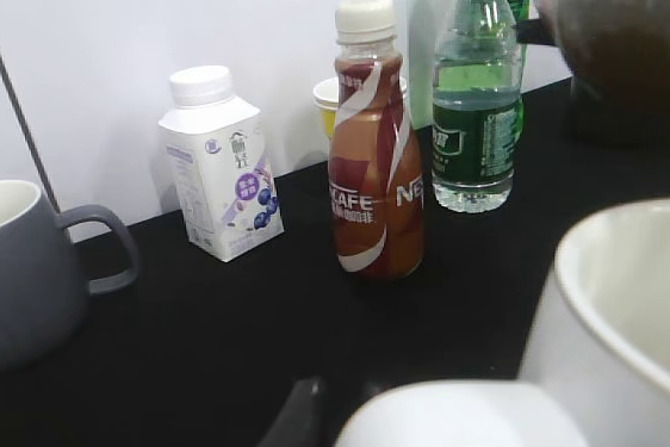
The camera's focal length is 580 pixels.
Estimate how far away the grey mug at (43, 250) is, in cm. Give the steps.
Real size ~ 8.9 cm
Edges: (43, 194), (43, 354)
Size in the image = 354 - 194 = 160 px
Depth = focal length * real size / size in the image = 580 * 8.9 / 160 = 32.3 cm
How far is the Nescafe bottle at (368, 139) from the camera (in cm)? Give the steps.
Real size ~ 4.8 cm
Edges: (333, 139), (416, 139)
Size in the image = 416 - 333 = 83 px
Depth = focal length * real size / size in the image = 580 * 4.8 / 83 = 33.5 cm
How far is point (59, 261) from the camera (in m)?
0.333
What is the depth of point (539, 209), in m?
0.420
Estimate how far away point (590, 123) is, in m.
0.506
